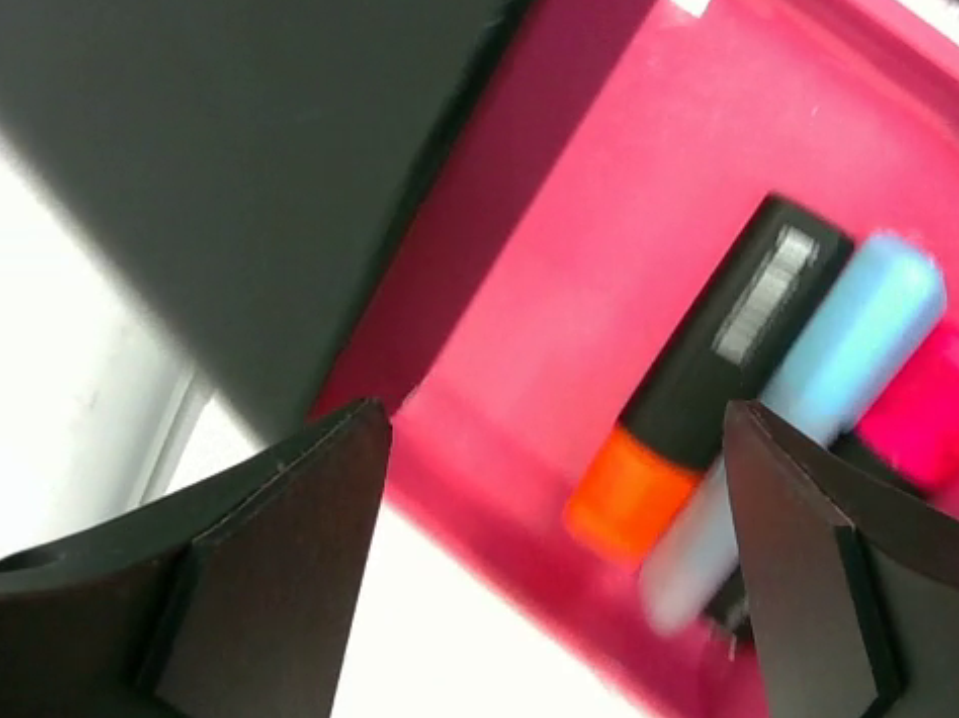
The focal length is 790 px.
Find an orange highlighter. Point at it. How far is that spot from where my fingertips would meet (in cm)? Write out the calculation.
Where the fingertips would meet: pixel (553, 415), depth ≈ 14.9 cm
Orange highlighter: pixel (725, 348), depth ≈ 18.9 cm
Ahead = object depth - fingertip depth = 18.9 - 14.9 = 4.0 cm
Right of the fingertips ≈ 4.0 cm
Down from the fingertips ≈ -1.2 cm
Total distance = sqrt(ahead^2 + right^2 + down^2) = sqrt(4.0^2 + 4.0^2 + (-1.2)^2) = 5.8 cm
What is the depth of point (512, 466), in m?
0.229
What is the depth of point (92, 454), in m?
0.546
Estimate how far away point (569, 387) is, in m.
0.218
